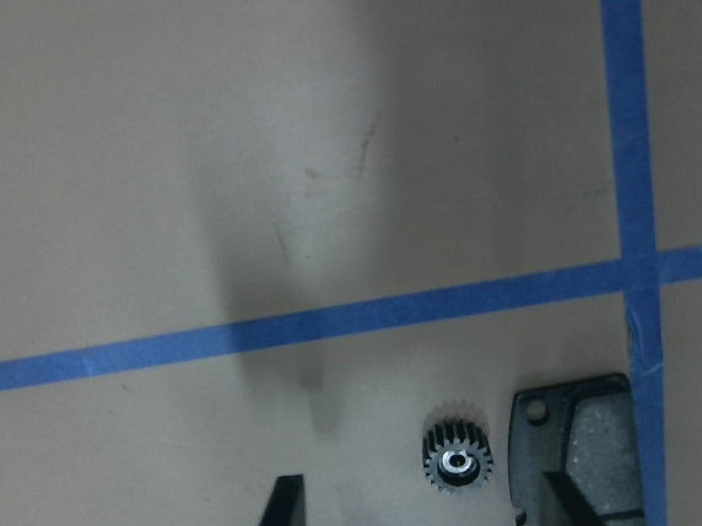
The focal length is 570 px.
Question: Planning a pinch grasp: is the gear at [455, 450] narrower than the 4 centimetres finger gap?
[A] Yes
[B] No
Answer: [A] Yes

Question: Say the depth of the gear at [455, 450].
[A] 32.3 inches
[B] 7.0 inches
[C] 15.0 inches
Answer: [B] 7.0 inches

